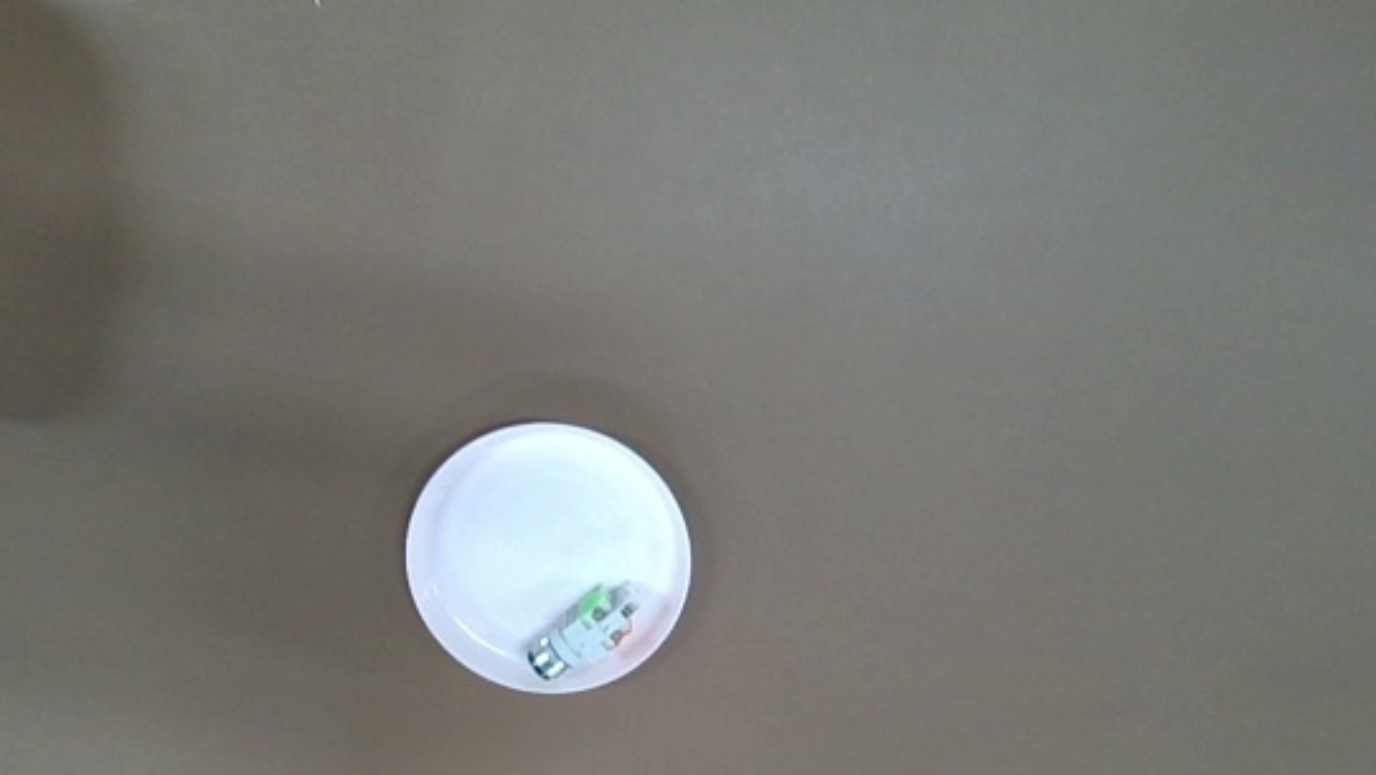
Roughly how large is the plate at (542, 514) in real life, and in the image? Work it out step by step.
Physical span: about 18.3 cm
Opposite edges: (407, 557), (689, 557)
Apparent span = 689 - 407 = 282 px
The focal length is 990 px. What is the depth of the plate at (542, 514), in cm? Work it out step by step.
Distance = focal length * physical span / apparent span = 990 * 18.3 / 282 = 64.2 cm
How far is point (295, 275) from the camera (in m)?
0.61
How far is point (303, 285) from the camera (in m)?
0.61
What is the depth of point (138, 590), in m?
0.68
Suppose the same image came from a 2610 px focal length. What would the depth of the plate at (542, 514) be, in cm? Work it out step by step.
Distance = focal length * physical span / apparent span = 2610 * 18.3 / 282 = 169.4 cm
